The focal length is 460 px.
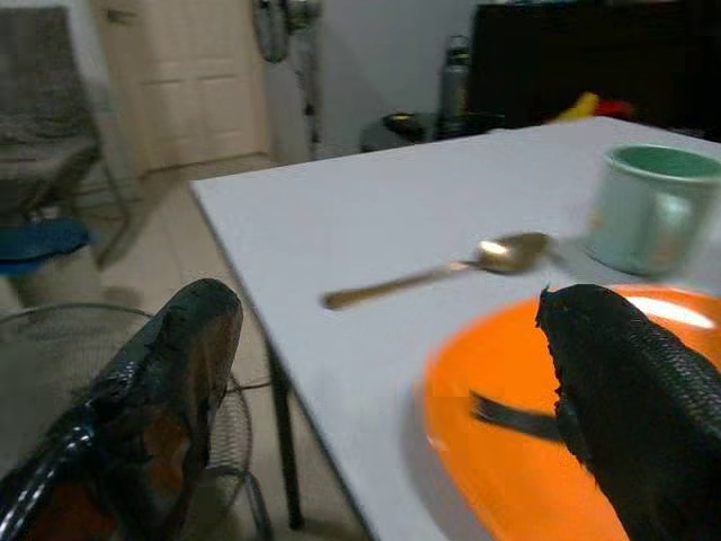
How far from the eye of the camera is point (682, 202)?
0.310 meters

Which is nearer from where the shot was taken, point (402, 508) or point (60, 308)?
point (402, 508)

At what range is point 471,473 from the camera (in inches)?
7.62

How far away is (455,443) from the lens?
207 mm

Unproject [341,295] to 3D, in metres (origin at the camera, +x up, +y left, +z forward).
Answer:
(-0.022, 0.014, 0.332)

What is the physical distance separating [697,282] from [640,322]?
1.109ft

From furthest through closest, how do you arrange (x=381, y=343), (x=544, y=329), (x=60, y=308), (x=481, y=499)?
1. (x=60, y=308)
2. (x=381, y=343)
3. (x=481, y=499)
4. (x=544, y=329)

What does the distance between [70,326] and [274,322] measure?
19.66 inches

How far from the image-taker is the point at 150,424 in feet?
0.199

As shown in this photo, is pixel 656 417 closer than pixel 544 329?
Yes

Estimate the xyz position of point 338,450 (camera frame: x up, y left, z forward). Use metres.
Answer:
(-0.090, 0.011, 0.223)

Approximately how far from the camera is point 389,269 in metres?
0.359

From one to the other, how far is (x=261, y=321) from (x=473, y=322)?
0.142 meters

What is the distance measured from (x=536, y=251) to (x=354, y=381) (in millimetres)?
188

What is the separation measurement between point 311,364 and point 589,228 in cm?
25.5

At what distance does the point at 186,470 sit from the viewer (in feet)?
0.223

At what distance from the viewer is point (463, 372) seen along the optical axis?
246mm

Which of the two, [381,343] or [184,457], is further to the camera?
[381,343]

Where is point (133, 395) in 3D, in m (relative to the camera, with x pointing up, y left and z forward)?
(-0.017, 0.031, 0.061)

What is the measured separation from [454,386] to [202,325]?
18.2 centimetres

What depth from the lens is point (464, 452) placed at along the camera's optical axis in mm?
204

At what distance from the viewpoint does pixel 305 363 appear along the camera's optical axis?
276mm

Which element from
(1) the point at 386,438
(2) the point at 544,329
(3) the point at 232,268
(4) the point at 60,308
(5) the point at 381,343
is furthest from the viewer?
(4) the point at 60,308
